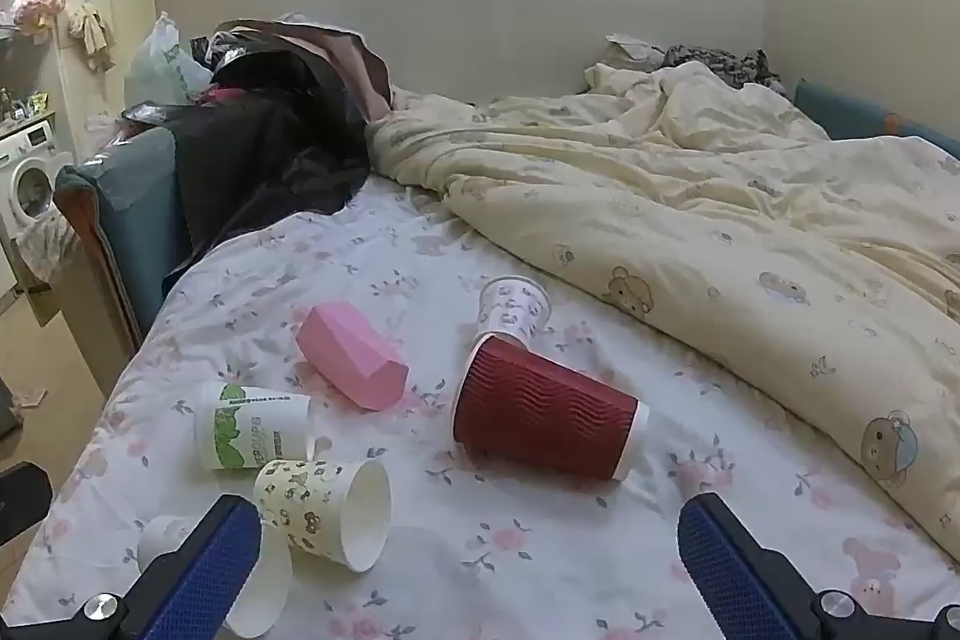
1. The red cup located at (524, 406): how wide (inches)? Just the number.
2.8
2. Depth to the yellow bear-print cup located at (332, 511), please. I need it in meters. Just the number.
0.270
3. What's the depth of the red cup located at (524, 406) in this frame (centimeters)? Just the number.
34.2
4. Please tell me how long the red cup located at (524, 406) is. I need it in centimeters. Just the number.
13.0
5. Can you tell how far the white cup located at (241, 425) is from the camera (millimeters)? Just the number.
336
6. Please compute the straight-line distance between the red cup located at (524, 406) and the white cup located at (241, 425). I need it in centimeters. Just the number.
20.2
